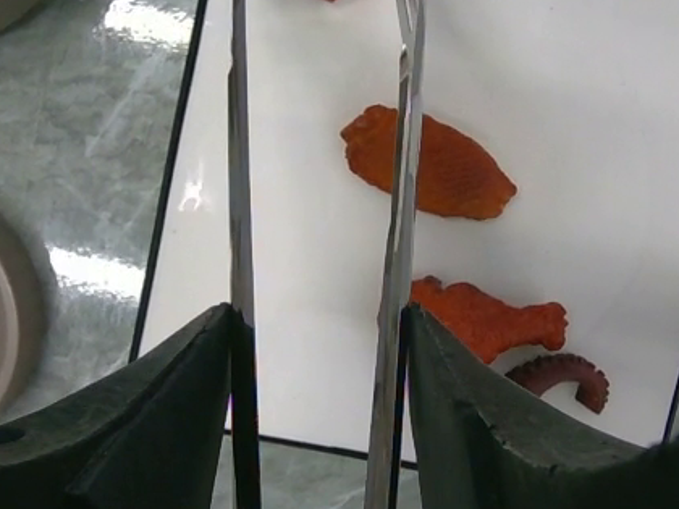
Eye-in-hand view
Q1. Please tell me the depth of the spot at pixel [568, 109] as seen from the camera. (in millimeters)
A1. 237 mm

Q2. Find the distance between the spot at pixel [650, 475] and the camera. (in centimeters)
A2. 4 cm

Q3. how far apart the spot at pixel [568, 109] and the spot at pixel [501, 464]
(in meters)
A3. 0.20 m

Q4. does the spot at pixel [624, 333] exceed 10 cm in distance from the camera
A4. yes

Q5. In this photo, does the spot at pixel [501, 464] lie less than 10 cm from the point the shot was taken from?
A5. yes

